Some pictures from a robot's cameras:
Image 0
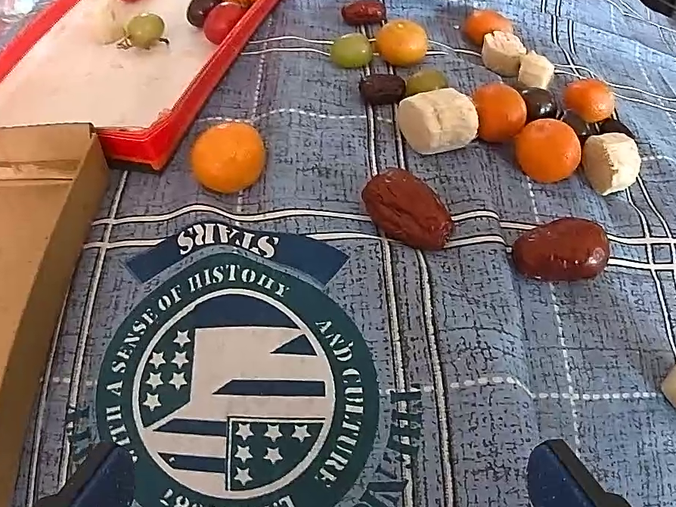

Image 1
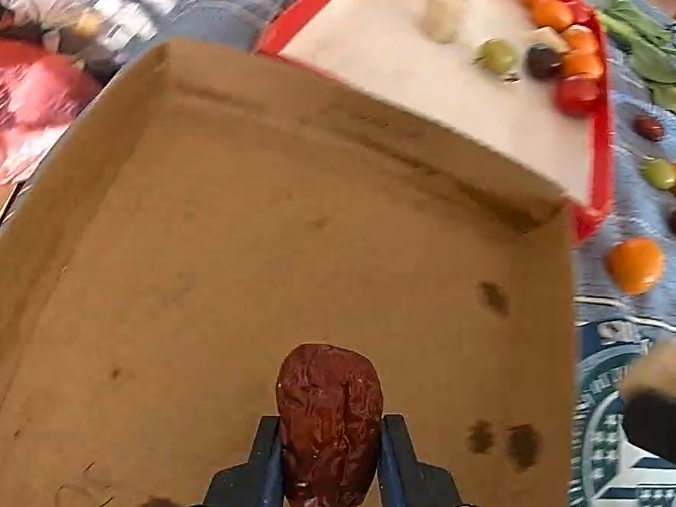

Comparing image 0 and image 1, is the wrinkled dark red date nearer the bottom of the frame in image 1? yes
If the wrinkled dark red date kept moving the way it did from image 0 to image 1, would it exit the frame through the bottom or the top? the bottom
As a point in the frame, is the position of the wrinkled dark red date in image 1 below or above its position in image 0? below
